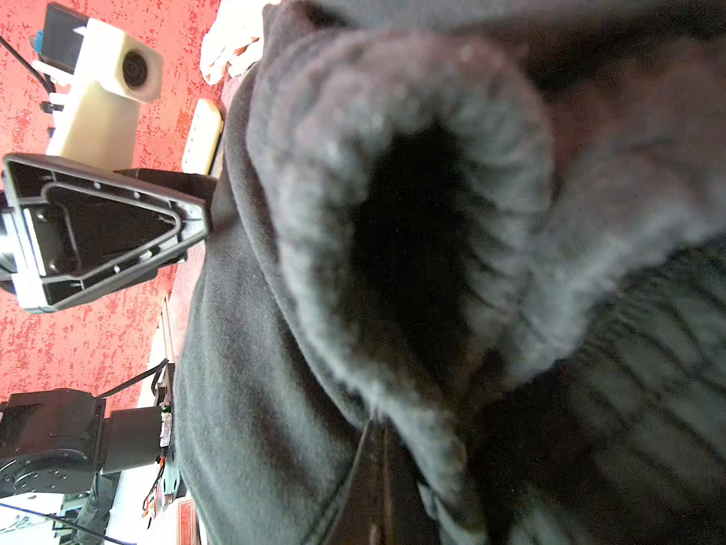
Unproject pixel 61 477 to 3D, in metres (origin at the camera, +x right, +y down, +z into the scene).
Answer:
(-0.282, 0.180, 0.306)

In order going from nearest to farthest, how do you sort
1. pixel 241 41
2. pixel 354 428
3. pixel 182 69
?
1. pixel 354 428
2. pixel 241 41
3. pixel 182 69

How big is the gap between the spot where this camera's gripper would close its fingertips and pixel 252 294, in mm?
74

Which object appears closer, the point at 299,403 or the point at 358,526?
the point at 358,526

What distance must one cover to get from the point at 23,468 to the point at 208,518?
0.954ft

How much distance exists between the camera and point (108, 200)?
15.6cm

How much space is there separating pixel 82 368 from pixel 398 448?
2.517ft

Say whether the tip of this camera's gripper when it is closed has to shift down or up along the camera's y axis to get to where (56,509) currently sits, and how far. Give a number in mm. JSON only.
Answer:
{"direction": "down", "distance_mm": 162}

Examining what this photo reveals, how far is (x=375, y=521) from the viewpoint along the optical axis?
0.199 feet

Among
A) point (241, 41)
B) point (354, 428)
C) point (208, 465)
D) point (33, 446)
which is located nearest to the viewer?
point (354, 428)

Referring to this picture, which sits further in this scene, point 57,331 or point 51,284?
point 57,331

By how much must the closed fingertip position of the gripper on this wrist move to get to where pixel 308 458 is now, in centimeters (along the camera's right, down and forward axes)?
(-2.2, 1.2, 1.3)

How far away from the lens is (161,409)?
1.318 feet

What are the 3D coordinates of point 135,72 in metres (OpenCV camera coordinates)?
(-0.138, -0.114, 0.191)

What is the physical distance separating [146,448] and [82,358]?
1.228ft

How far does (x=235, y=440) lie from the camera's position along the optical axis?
0.403 feet

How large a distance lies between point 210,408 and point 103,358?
663mm

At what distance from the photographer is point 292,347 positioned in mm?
119

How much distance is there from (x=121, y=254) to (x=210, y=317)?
0.196ft

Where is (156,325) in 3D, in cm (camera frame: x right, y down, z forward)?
(-42.0, 10.2, 65.1)

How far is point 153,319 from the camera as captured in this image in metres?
0.64

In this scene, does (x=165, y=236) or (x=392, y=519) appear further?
(x=165, y=236)

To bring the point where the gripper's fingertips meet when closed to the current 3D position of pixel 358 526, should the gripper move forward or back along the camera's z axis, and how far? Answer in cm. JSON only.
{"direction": "back", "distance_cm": 3.6}

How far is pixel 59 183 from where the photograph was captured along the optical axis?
0.14 meters

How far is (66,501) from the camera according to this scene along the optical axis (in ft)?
1.04

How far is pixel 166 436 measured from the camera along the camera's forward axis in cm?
37.6

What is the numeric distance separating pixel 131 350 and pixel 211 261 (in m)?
0.64
